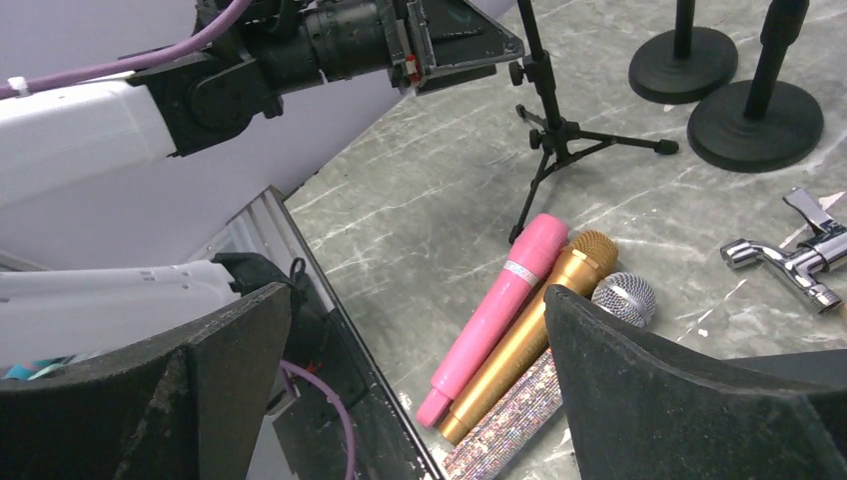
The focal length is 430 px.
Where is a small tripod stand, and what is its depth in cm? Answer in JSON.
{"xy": [559, 130], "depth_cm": 44.3}
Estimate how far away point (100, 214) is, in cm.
58.6
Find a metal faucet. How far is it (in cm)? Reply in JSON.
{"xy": [819, 255], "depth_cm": 33.9}
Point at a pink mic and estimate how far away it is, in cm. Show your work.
Pixel: (533, 254)
Edge pixels: (429, 426), (555, 218)
Apparent span = sqrt((555 - 429)^2 + (426 - 218)^2) = 243 px
Real span: about 23.1 cm
Distance = focal length * real span / apparent span = 430 * 23.1 / 243 = 40.9 cm
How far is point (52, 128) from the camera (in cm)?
24.7
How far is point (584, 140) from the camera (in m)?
0.51
